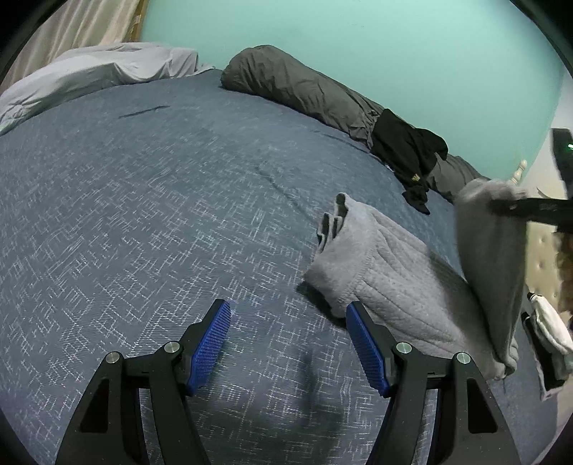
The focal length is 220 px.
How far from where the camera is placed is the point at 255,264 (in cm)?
20.4

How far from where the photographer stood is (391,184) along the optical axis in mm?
573

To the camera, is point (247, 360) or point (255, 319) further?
point (255, 319)

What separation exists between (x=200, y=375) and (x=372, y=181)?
54.5 centimetres

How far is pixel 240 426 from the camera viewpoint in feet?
0.34

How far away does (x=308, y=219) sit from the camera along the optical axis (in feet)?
0.93

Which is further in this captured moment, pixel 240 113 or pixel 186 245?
pixel 240 113

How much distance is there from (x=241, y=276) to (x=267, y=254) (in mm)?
39

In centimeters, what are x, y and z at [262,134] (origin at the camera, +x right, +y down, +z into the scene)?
(-5.5, -24.1, 45.2)

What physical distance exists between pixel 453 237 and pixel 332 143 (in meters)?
0.47

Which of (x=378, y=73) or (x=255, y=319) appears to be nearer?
(x=255, y=319)

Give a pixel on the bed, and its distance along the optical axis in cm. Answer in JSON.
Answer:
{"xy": [143, 215], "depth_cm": 18.2}

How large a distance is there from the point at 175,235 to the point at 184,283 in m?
0.05

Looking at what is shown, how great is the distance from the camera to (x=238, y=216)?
23.6 cm

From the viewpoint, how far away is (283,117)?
2.080ft

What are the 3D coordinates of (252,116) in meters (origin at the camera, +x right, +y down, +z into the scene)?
(-0.096, -0.352, 0.540)

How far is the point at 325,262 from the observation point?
18.3 centimetres

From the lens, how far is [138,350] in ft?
0.36
